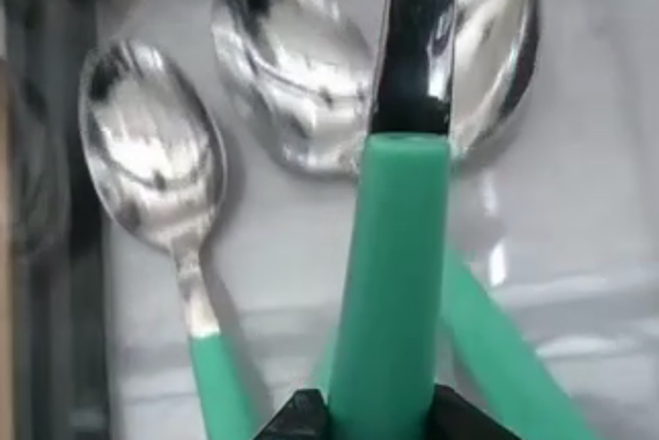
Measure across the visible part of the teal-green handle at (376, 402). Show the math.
True size ≈ 1.4 cm
Edge pixels: (327, 399), (429, 406)
Apparent size = sqrt((429 - 327)^2 + (406 - 399)^2) = 102 px
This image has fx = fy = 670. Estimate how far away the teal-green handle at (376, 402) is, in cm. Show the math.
Depth = focal length * true size / apparent size = 670 * 1.4 / 102 = 9.2 cm
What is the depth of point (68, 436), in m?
0.179
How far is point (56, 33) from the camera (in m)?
0.199
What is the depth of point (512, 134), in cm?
17.7
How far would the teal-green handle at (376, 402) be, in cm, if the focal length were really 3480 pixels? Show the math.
Depth = focal length * true size / apparent size = 3480 * 1.4 / 102 = 47.8 cm
